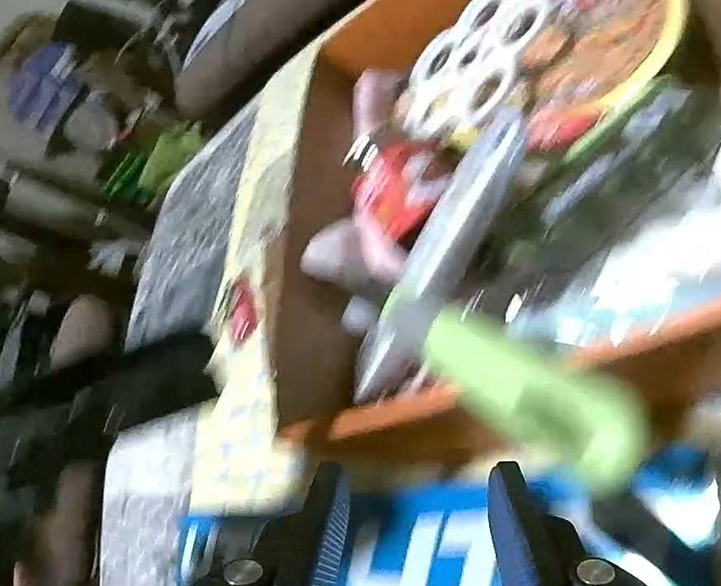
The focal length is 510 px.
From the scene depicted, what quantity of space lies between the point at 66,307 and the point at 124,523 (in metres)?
0.883

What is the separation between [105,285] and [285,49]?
0.742 metres

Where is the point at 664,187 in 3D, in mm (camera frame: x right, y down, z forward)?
(109, -41, 160)

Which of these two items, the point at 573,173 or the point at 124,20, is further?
the point at 124,20

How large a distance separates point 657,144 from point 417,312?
108 mm

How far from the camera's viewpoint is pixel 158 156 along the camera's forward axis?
156.1cm

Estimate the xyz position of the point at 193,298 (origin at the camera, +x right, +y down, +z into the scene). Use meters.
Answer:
(-0.202, 0.003, 0.594)

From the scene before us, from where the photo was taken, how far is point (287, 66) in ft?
2.207

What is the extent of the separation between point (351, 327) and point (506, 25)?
0.188 meters

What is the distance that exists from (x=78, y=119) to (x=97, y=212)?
1.833ft

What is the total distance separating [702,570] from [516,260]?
125 mm

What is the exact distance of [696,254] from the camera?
5.68 inches

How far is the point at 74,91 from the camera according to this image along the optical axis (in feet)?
5.627

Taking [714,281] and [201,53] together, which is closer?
[714,281]

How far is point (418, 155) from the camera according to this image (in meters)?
0.249

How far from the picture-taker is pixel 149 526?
495 millimetres

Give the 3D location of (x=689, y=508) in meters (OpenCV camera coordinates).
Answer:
(0.097, 0.062, 0.118)

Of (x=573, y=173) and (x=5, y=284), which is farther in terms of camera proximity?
(x=5, y=284)

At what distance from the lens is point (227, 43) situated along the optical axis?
3.744ft

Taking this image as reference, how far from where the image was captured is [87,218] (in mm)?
1652

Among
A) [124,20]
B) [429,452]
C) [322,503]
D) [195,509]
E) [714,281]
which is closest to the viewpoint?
[322,503]

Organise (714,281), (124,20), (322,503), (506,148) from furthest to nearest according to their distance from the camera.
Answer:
(124,20), (506,148), (714,281), (322,503)

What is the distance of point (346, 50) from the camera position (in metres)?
0.359
